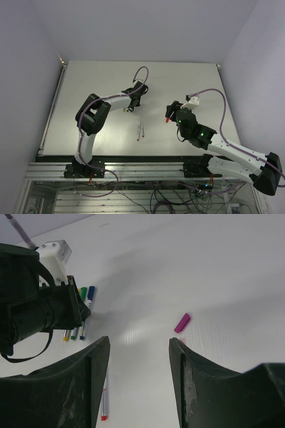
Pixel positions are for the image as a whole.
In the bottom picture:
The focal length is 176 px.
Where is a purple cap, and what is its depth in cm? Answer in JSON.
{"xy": [182, 322], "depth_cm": 33.5}
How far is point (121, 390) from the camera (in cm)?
33.2
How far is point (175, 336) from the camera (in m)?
0.338
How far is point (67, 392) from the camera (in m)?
0.072
